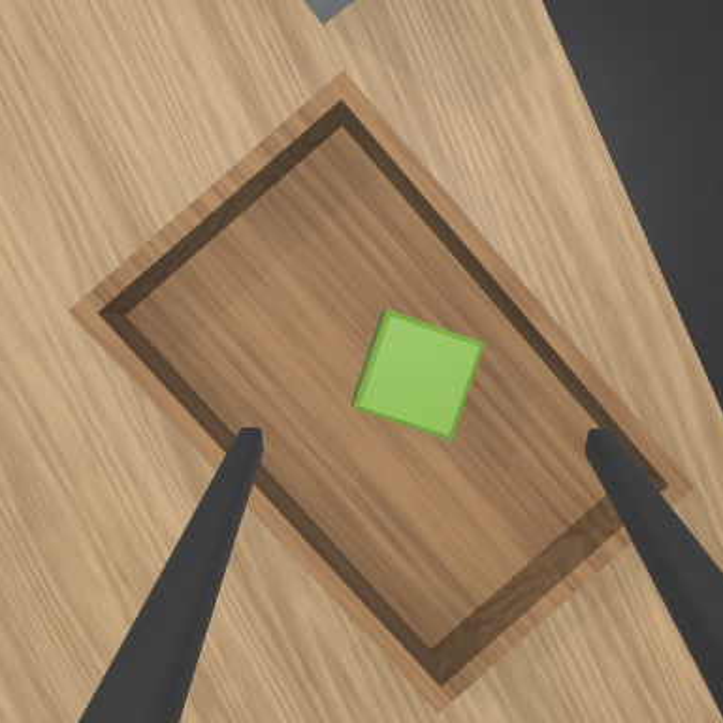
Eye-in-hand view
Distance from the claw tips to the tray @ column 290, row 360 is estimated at 5.2 centimeters.
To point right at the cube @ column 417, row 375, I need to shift 0.1 centimeters to the left and 1.0 centimeters up.
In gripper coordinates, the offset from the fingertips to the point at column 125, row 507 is 8.7 centimeters to the left, 3.8 centimeters down and 1.9 centimeters forward.
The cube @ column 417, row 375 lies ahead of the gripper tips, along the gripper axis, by 1.3 centimeters.
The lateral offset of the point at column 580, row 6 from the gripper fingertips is 4.9 centimeters to the right.
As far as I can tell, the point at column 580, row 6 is 17.3 centimeters from the camera.
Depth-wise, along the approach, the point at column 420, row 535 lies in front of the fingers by 1.7 centimeters.
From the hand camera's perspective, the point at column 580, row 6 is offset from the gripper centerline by 9.6 centimeters up.
